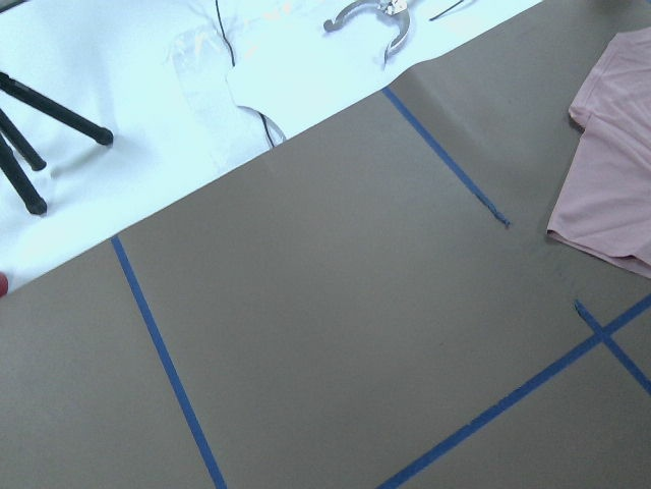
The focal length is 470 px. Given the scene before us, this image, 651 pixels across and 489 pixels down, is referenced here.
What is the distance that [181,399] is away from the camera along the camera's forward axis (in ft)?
1.63

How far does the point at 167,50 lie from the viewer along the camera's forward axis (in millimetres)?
858

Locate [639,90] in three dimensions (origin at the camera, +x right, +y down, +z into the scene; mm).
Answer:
(407, -204, 611)

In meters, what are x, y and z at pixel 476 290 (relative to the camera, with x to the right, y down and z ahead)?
(0.165, 0.048, 0.518)

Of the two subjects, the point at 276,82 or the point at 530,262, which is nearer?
the point at 530,262

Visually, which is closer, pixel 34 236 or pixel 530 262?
pixel 530 262

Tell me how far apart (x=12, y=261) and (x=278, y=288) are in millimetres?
448

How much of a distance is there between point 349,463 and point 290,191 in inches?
12.51

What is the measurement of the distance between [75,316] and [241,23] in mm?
603

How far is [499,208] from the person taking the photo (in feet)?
1.83

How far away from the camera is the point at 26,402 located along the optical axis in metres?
0.51

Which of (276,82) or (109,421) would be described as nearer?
(109,421)

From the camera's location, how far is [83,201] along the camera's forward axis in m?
0.74

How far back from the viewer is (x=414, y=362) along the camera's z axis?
49.2 cm

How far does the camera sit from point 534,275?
1.704ft

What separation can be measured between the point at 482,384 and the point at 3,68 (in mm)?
982

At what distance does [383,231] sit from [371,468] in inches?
10.00

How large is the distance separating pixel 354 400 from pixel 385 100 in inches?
15.41

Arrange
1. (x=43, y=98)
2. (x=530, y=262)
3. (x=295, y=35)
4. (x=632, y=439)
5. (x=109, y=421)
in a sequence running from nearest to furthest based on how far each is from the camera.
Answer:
(x=632, y=439), (x=109, y=421), (x=530, y=262), (x=43, y=98), (x=295, y=35)

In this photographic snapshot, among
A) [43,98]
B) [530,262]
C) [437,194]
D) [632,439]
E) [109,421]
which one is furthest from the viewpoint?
[43,98]

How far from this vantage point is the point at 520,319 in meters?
0.50

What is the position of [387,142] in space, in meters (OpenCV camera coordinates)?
(0.079, -0.136, 0.612)

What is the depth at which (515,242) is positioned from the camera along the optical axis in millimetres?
537
